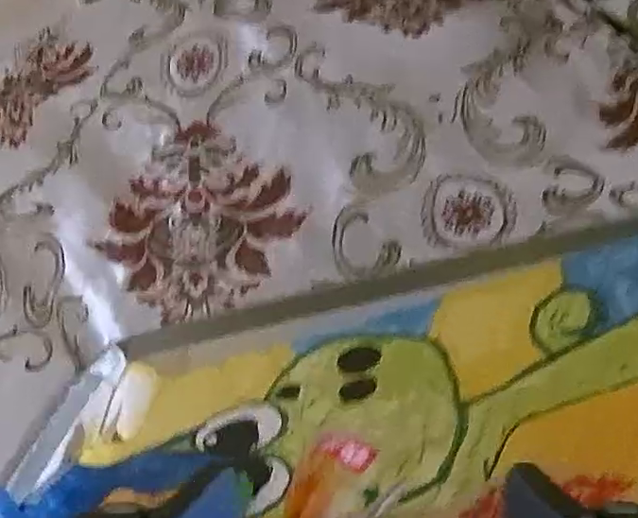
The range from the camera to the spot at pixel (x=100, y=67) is 660mm.
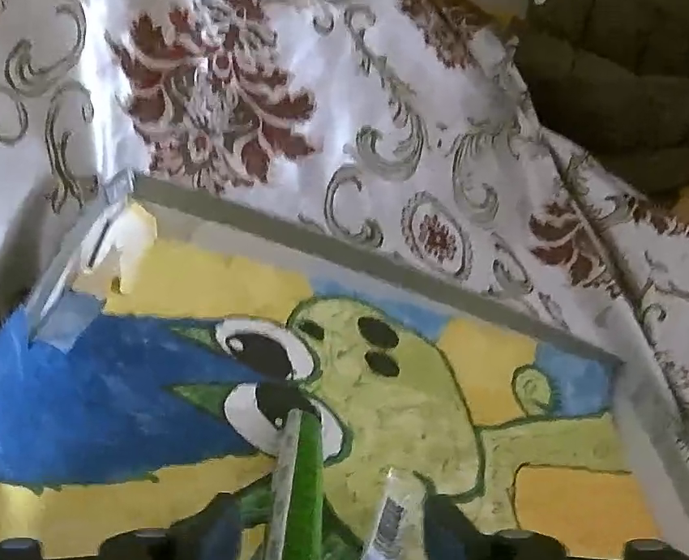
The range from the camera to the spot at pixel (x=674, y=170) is 653mm.
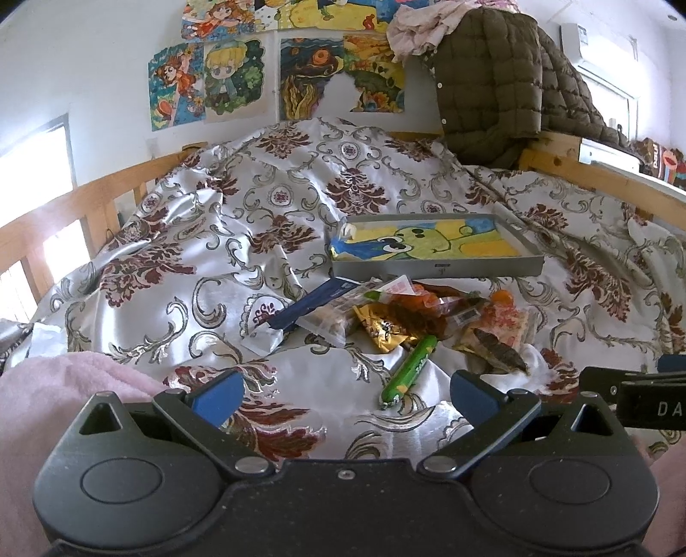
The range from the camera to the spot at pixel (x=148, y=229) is 531mm.
